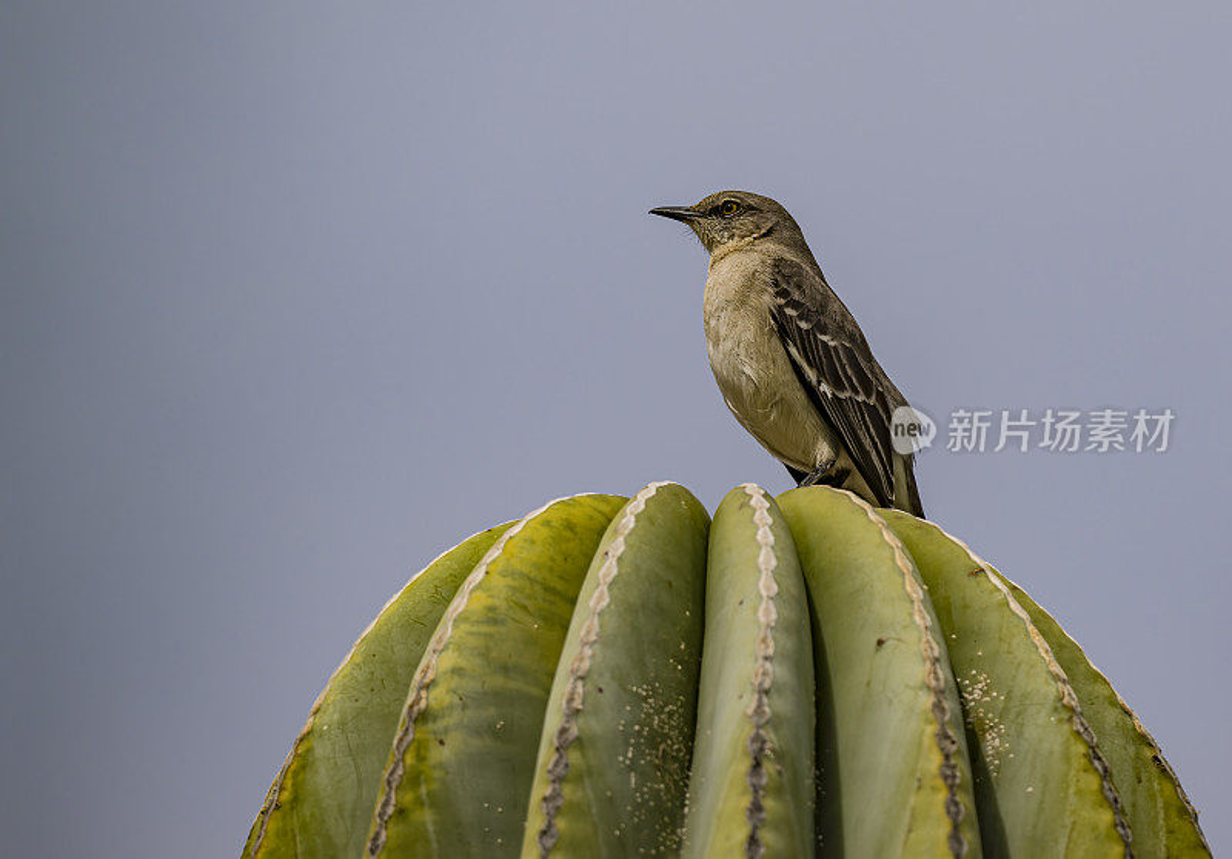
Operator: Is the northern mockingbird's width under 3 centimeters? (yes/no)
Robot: No.
